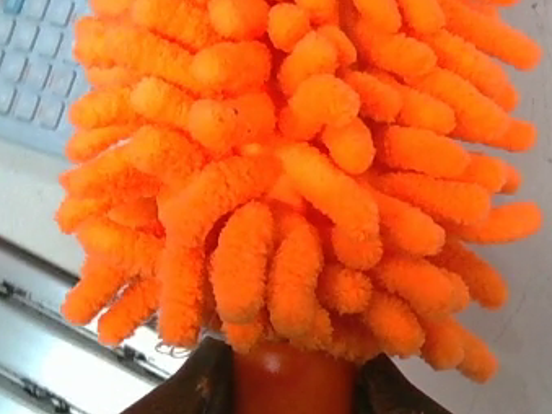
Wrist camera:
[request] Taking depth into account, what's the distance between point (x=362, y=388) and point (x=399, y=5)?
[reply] 0.071 m
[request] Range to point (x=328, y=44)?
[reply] 0.109 m
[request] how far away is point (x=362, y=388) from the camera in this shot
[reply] 0.109 m
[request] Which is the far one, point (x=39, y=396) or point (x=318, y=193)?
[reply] point (x=39, y=396)
